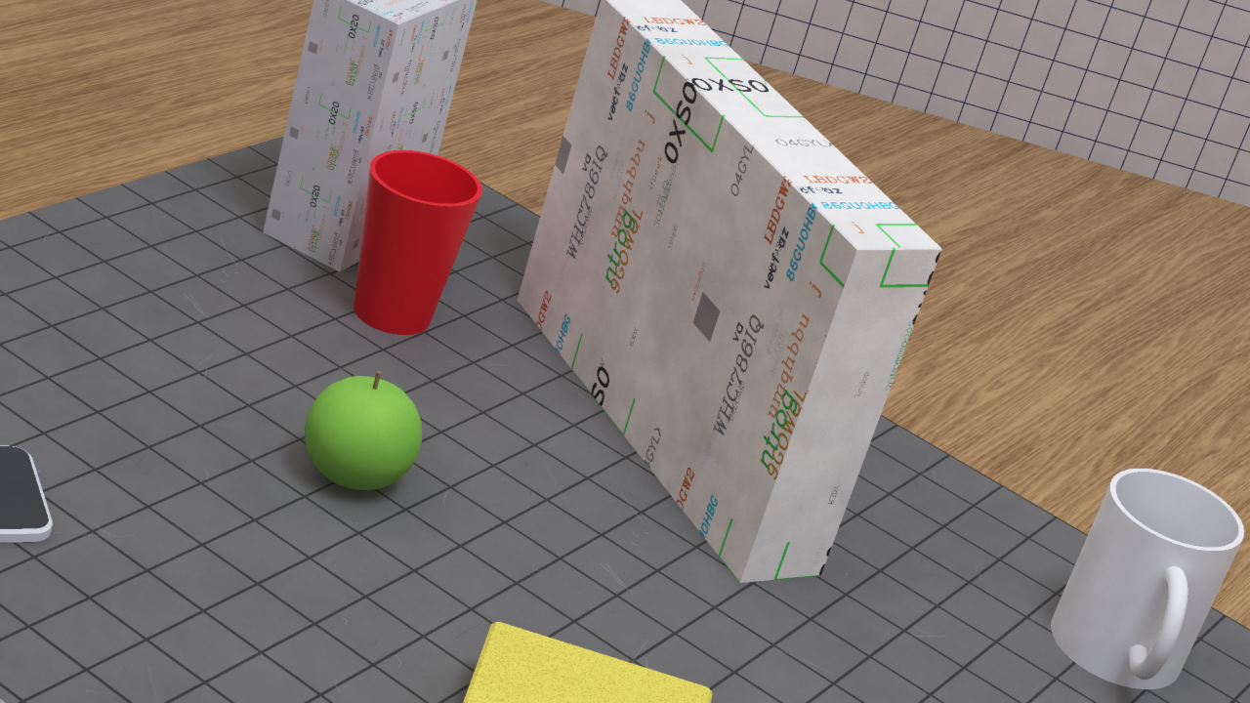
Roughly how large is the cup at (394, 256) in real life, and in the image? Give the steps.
Real size ≈ 10.9 cm
Opposite edges: (368, 324), (435, 155)
Apparent size = √((435 - 368)² + (324 - 155)²) = 182 px
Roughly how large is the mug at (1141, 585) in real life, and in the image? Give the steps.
Real size ≈ 12.2 cm
Opposite edges: (1099, 677), (1190, 480)
Apparent size = √((1190 - 1099)² + (677 - 480)²) = 217 px
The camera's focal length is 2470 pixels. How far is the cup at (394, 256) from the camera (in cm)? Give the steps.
Depth = focal length · real size / apparent size = 2470 · 10.9 / 182 = 147.9 cm
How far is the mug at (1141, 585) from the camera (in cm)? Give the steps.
Depth = focal length · real size / apparent size = 2470 · 12.2 / 217 = 138.9 cm
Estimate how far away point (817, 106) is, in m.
3.76
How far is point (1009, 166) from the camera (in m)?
3.75
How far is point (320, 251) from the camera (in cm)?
152.3
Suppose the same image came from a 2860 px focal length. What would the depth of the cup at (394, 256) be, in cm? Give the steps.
Depth = focal length · real size / apparent size = 2860 · 10.9 / 182 = 171.3 cm
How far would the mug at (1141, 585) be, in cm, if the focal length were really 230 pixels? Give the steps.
Depth = focal length · real size / apparent size = 230 · 12.2 / 217 = 12.9 cm
